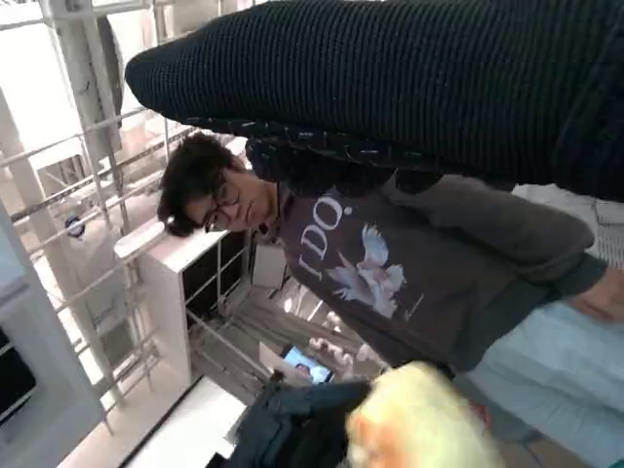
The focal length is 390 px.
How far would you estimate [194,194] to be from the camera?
738 mm

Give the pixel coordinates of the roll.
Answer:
[419,429]

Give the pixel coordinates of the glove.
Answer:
(409,88)

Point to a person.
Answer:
(380,264)
